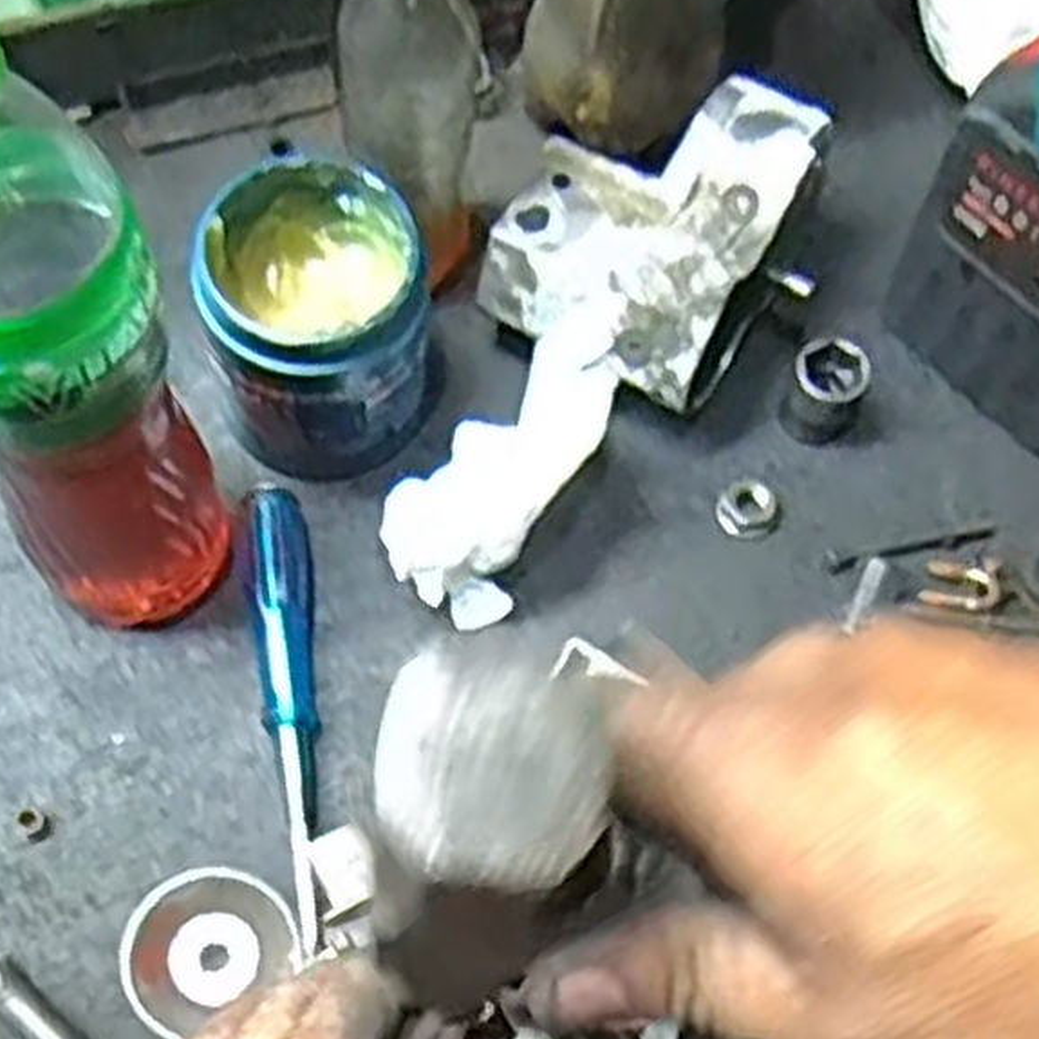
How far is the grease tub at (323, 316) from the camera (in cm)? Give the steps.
Edges: (309, 156), (309, 481)
True size ~ 13.5 cm
Apparent size = 481 - 156 = 325 px
Focal length ~ 1370 px
Depth = focal length * true size / apparent size = 1370 * 13.5 / 325 = 56.9 cm
